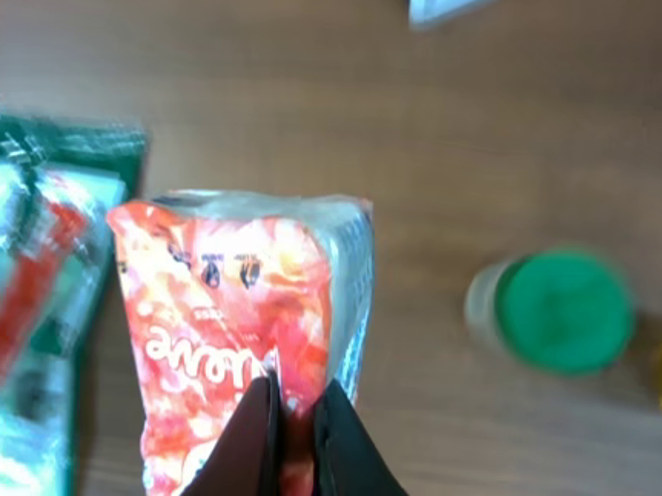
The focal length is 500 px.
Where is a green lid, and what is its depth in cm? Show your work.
Position in the image: (566, 314)
Edge pixels: (565, 251), (565, 373)
Span in pixels = 373 - 251 = 122 px
True span ≈ 6.2 cm
Distance from the camera = focal length · true span / span in pixels = 500 · 6.2 / 122 = 25.4 cm
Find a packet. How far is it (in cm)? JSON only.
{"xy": [13, 171], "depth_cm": 37.1}
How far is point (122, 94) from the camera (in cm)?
39.2
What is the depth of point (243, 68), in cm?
38.9
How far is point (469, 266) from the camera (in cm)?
35.3
